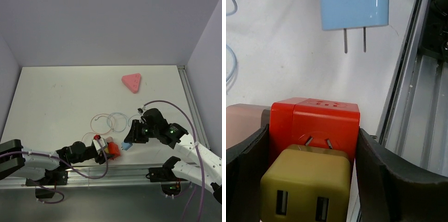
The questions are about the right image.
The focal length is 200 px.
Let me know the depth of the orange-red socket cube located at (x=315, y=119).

Approx. 12.8 cm

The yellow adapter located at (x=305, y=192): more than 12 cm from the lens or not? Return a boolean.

False

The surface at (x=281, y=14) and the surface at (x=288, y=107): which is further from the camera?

The surface at (x=281, y=14)

